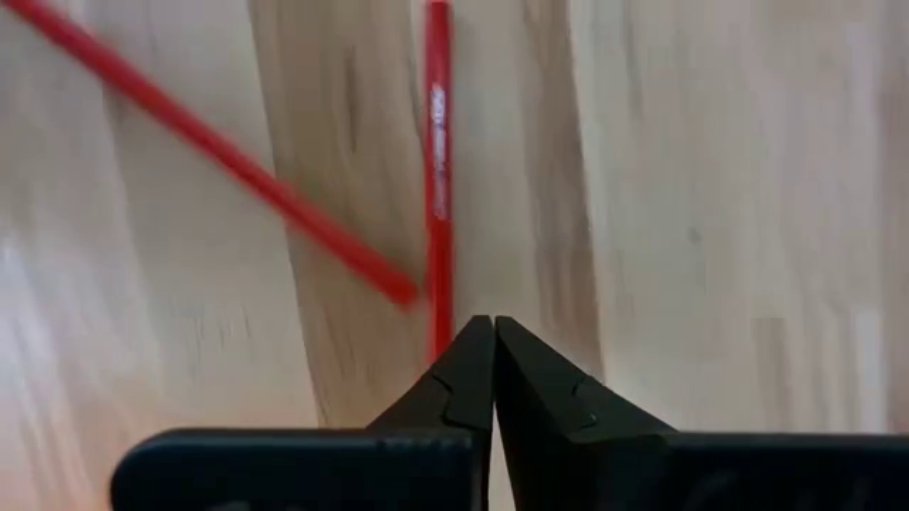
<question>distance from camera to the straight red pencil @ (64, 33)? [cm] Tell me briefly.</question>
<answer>12.2cm.</answer>
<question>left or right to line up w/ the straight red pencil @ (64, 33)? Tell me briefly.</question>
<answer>Left!</answer>
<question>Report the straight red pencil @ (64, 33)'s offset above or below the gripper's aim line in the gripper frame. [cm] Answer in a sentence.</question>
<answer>You'd move 7.1cm up.</answer>
